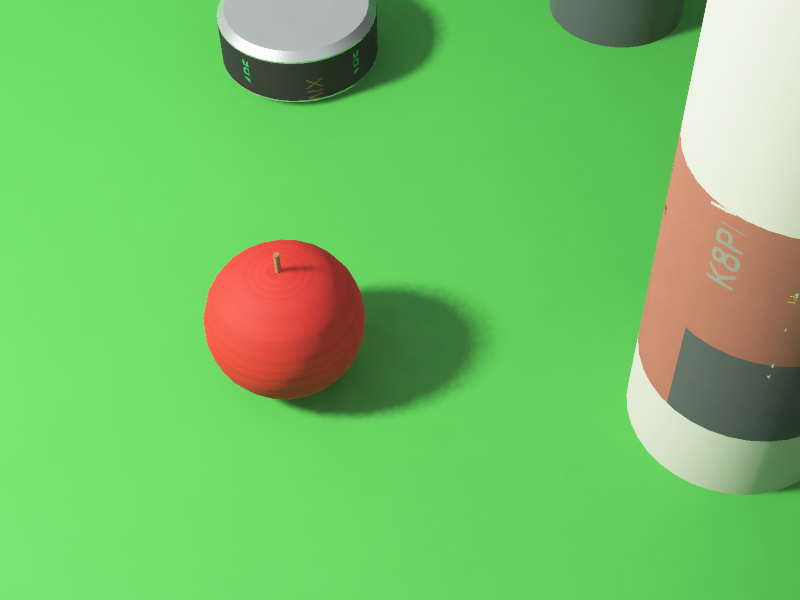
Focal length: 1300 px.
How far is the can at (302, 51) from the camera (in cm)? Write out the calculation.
True size ≈ 8.2 cm
Endpoints: (222, 51), (377, 51)
Size in the image = 377 - 222 = 155 px
Distance = focal length · true size / size in the image = 1300 · 8.2 / 155 = 68.8 cm
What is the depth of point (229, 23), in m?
0.676
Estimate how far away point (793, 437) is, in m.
0.502
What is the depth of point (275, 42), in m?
0.666
